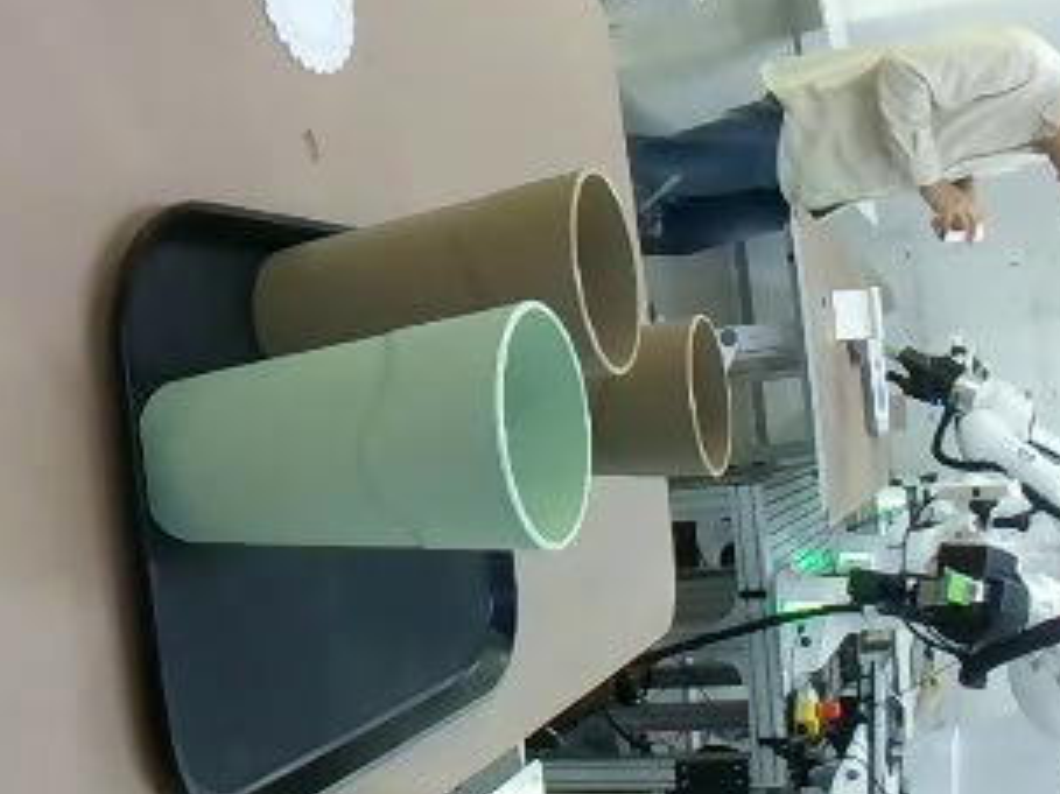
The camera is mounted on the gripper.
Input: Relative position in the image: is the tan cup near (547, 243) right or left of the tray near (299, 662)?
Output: right
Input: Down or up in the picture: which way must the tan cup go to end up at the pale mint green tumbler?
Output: down
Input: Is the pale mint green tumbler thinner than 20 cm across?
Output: Yes.
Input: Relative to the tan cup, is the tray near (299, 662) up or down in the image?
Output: down
